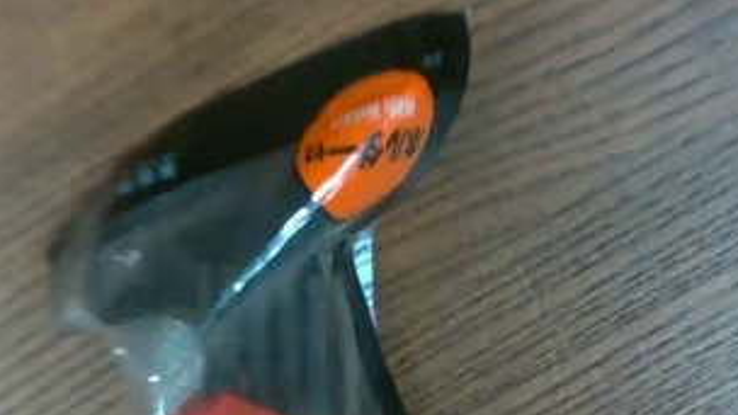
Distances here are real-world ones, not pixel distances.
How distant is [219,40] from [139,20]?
14 mm

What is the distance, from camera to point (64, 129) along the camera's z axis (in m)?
0.13

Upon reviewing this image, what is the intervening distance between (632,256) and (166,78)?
85mm

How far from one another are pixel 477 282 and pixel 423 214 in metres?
0.01

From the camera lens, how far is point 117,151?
0.427 ft

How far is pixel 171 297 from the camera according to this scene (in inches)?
4.83

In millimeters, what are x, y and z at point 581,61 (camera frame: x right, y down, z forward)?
(35, -24, 139)

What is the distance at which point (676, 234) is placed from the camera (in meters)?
0.14

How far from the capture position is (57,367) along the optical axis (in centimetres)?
13.0

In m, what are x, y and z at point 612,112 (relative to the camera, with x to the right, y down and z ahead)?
(0.041, -0.016, 0.140)

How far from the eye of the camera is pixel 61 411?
0.13m

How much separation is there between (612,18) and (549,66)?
0.52 inches

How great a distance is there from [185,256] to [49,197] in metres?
0.03

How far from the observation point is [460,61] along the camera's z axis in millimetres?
136

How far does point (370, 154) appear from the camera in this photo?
0.12 metres

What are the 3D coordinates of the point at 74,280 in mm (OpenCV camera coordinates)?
(-50, 12, 129)

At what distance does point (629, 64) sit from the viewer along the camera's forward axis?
0.14m
